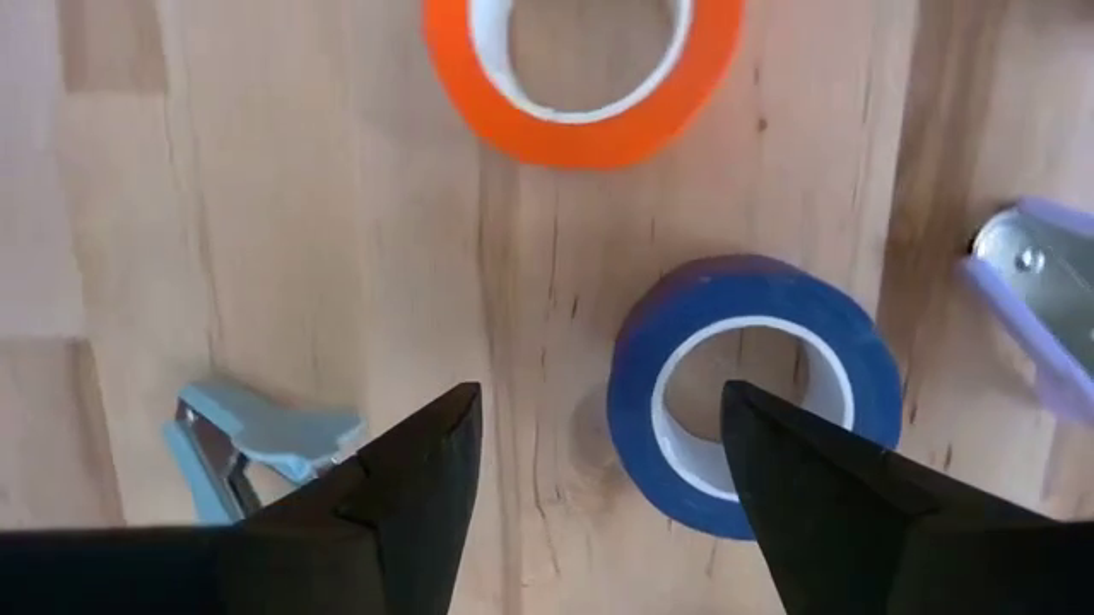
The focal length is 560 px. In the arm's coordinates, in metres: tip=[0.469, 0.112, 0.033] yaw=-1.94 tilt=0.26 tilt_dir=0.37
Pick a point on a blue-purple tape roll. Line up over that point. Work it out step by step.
Blue-purple tape roll: pixel (643, 380)
Going straight down, the gripper lands at: (615, 385)
Offset right in the picture ~ 0.006 m
Offset up in the picture ~ 0.001 m
Picture right, in the arm's axes = (cos(yaw), sin(yaw)) = (cos(-1.94), sin(-1.94)) = (-0.361, -0.933)
Picture up, in the arm's axes = (-sin(yaw), cos(yaw)) = (0.933, -0.361)
Move = offset right * picture right + offset up * picture up = 0.006 * (-0.361, -0.933) + 0.001 * (0.933, -0.361) = (-0.001, -0.006) m
Goal = tip + move = (0.469, 0.112) + (-0.001, -0.006) = (0.468, 0.106) m
Length of the move = sqrt((-0.001)**2 + (-0.006)**2) = 0.006 m
Lined up to begin with (within 0.02 m)? 0.006 < 0.02, so yes
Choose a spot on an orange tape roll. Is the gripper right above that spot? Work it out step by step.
Orange tape roll: pixel (582, 77)
Going straight down, the gripper lands at: (615, 385)
Offset right in the picture ~ -0.010 m
Offset up in the picture ~ 0.068 m
Picture right, in the arm's axes = (cos(yaw), sin(yaw)) = (cos(-1.94), sin(-1.94)) = (-0.361, -0.933)
Picture up, in the arm's axes = (-sin(yaw), cos(yaw)) = (0.933, -0.361)
Move = offset right * picture right + offset up * picture up = -0.010 * (-0.361, -0.933) + 0.068 * (0.933, -0.361) = (0.067, -0.015) m
Goal = tip + move = (0.469, 0.112) + (0.067, -0.015) = (0.536, 0.097) m
Length of the move = sqrt(0.067**2 + (-0.015)**2) = 0.069 m
Lined up (within 0.02 m)? 0.069 >= 0.02, so no
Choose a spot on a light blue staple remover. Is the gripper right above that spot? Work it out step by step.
Light blue staple remover: pixel (257, 448)
Going straight down, the gripper lands at: (615, 385)
Offset right in the picture ~ -0.088 m
Offset up in the picture ~ -0.021 m
Picture right, in the arm's axes = (cos(yaw), sin(yaw)) = (cos(-1.94), sin(-1.94)) = (-0.361, -0.933)
Picture up, in the arm's axes = (-sin(yaw), cos(yaw)) = (0.933, -0.361)
Move = offset right * picture right + offset up * picture up = -0.088 * (-0.361, -0.933) + (-0.021) * (0.933, -0.361) = (0.012, 0.090) m
Goal = tip + move = (0.469, 0.112) + (0.012, 0.090) = (0.481, 0.202) m
Length of the move = sqrt(0.012**2 + 0.090**2) = 0.091 m
Lined up (within 0.02 m)? 0.091 >= 0.02, so no
